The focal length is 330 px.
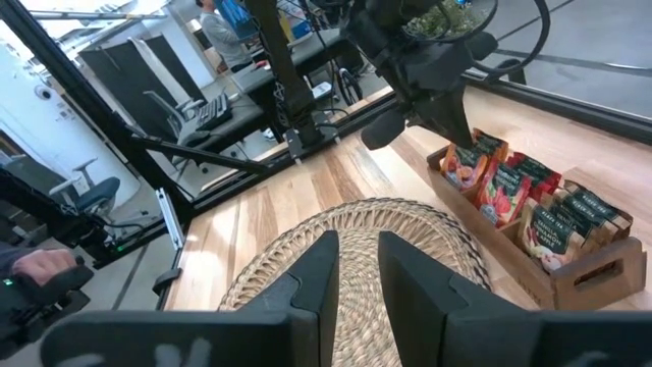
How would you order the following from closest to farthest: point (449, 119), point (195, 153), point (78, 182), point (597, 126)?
point (449, 119), point (597, 126), point (195, 153), point (78, 182)

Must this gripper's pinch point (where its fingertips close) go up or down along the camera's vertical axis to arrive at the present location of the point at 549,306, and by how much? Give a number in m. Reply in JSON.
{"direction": "down", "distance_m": 0.081}

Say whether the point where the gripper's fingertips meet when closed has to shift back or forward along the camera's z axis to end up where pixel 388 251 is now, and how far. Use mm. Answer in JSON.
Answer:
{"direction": "back", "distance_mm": 18}

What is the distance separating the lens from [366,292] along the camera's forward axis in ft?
1.305

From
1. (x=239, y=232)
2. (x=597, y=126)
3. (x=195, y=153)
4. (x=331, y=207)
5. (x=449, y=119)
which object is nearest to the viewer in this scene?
(x=449, y=119)

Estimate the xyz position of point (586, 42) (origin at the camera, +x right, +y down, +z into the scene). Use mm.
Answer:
(1847, -1025, 2328)

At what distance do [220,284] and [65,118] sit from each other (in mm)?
4017

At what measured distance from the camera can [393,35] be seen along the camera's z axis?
1.190ft

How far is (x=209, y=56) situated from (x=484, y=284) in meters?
4.878

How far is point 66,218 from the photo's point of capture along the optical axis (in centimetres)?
73.9

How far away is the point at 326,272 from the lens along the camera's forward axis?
2.96 inches

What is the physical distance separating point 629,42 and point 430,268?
114.99 inches

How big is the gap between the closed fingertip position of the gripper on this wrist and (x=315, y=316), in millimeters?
53

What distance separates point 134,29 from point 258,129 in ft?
12.966

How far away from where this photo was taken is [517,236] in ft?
1.053

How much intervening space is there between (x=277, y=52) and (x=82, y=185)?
11.401 ft

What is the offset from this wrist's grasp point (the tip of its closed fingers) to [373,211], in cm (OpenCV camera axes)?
(6.2, 2.0, 40.7)

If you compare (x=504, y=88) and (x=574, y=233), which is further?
(x=504, y=88)

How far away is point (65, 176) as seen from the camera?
10.967 ft

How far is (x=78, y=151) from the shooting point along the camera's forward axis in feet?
11.509

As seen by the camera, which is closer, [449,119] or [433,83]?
[433,83]

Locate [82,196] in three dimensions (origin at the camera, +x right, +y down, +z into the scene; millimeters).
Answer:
(-2250, 89, 3014)

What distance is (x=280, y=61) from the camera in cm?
65.2

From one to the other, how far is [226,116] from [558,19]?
10.260ft

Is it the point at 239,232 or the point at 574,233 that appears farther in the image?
the point at 239,232

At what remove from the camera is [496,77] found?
0.632 meters

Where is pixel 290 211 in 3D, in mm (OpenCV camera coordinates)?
(-68, 48, 632)
